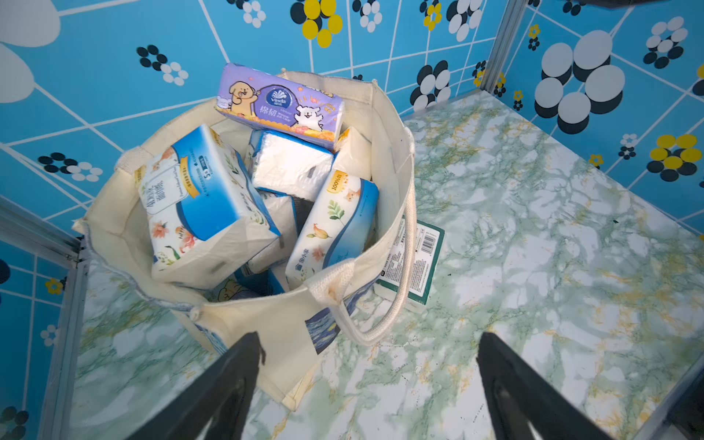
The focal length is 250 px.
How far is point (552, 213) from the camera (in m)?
0.544
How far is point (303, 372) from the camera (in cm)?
33.1
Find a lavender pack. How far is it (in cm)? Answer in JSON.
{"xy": [260, 99], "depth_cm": 27.4}
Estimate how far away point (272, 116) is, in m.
0.277
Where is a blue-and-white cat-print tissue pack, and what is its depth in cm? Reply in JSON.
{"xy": [211, 225], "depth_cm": 20.8}
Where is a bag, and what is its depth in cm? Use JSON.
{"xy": [292, 318], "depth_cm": 20.5}
